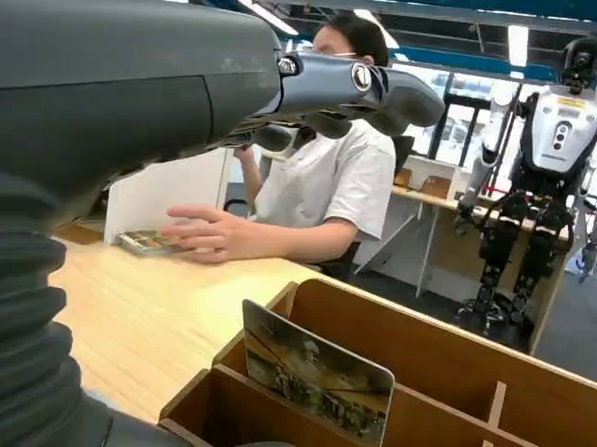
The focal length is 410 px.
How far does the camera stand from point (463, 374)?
155 mm

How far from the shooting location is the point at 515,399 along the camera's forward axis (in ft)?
0.48

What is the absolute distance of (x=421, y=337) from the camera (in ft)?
0.53

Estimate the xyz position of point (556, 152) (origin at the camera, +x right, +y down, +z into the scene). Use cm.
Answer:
(112.4, -31.2, 167.0)

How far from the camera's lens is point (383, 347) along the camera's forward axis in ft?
0.56

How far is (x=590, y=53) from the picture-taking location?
1.64 m

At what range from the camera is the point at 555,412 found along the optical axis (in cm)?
13.9

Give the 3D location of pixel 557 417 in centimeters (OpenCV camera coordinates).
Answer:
(9.5, 7.1, 13.9)

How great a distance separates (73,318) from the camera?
0.37 meters

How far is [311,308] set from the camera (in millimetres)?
187

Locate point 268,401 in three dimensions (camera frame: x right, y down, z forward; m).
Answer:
(-0.010, 0.061, 0.140)

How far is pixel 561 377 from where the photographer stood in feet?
0.45
